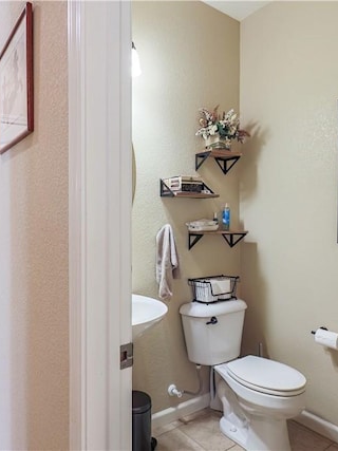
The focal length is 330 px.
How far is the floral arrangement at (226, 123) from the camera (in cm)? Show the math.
Endpoints: (196, 132), (249, 135)
Actual size ≈ 34.5 cm
Size in pixels = √((249 − 196)² + (135 − 132)²) = 53 px
Distance from the camera = focal length × actual size ÷ size in pixels = 330 × 34.5 ÷ 53 = 214.8 cm
